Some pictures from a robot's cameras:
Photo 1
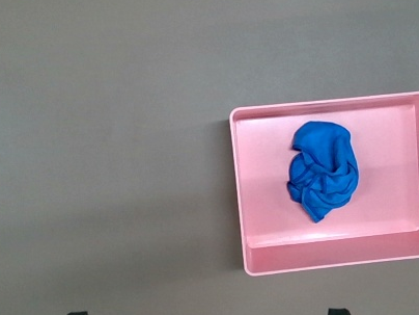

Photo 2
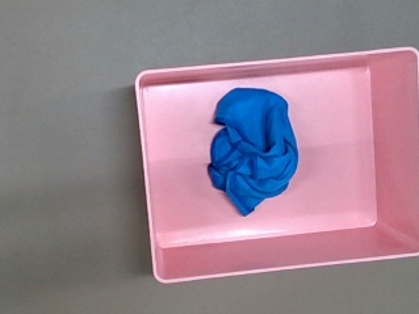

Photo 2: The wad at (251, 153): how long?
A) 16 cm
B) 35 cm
A
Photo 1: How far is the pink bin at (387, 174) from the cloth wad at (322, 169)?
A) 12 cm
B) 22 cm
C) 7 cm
A
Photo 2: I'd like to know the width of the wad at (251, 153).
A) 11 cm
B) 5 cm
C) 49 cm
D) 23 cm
A
